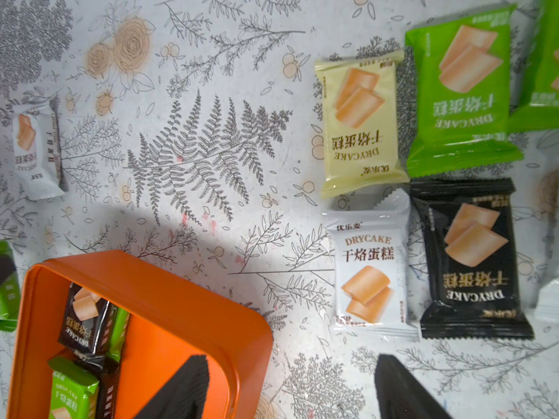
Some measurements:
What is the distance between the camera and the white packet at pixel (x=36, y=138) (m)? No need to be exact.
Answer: Approximately 0.24 m.
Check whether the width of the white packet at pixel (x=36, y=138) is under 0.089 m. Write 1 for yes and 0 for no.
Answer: 1
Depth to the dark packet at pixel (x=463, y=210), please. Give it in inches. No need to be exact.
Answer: 6 in from the camera.
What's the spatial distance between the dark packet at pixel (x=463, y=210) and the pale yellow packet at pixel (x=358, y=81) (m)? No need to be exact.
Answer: ~0.09 m
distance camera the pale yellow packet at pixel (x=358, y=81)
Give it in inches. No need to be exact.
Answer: It's roughly 6 in from the lens.
